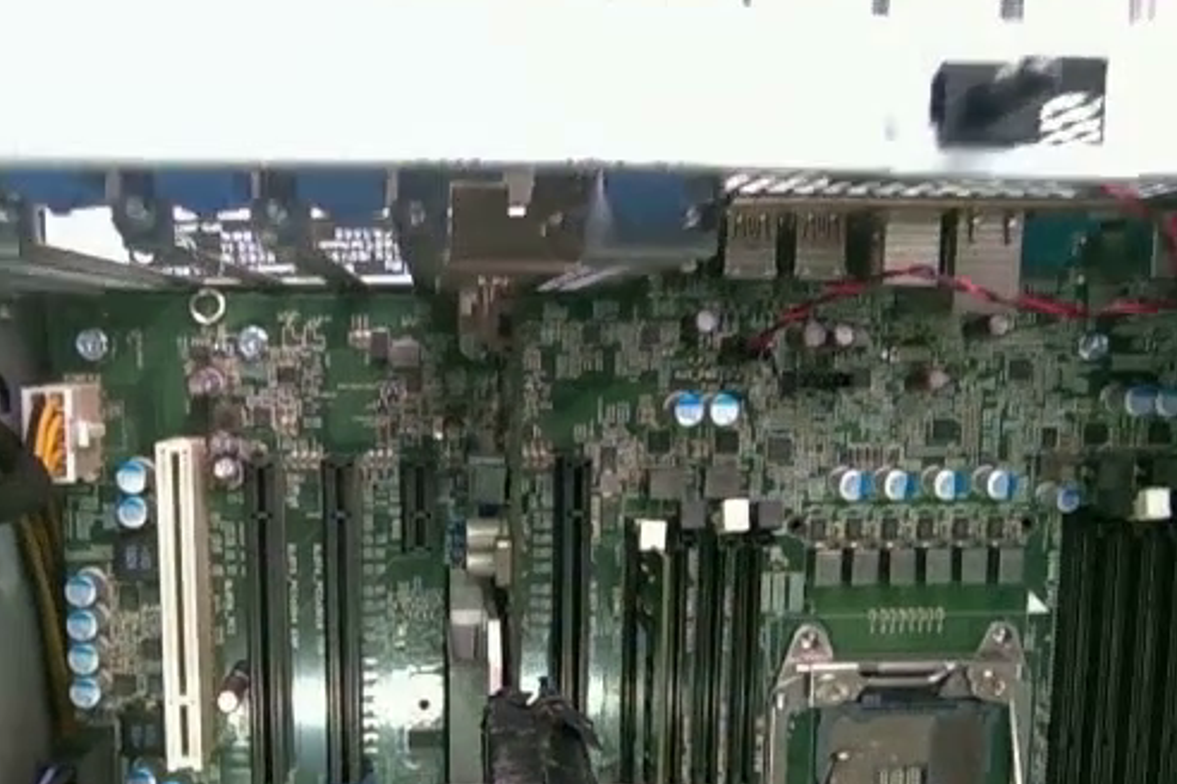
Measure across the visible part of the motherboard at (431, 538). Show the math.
Physical size ≈ 27.4 cm
Edges: (65, 530), (1063, 552)
Size in the image = √((1063 - 65)² + (552 - 530)²) = 998 px
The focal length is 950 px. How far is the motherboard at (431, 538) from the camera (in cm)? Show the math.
Distance = focal length × physical size / size in the image = 950 × 27.4 / 998 = 26.1 cm
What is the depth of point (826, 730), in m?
0.261
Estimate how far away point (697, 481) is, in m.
0.254
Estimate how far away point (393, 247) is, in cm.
14.8
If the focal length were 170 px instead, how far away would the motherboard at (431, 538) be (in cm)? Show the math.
Distance = focal length × physical size / size in the image = 170 × 27.4 / 998 = 4.7 cm
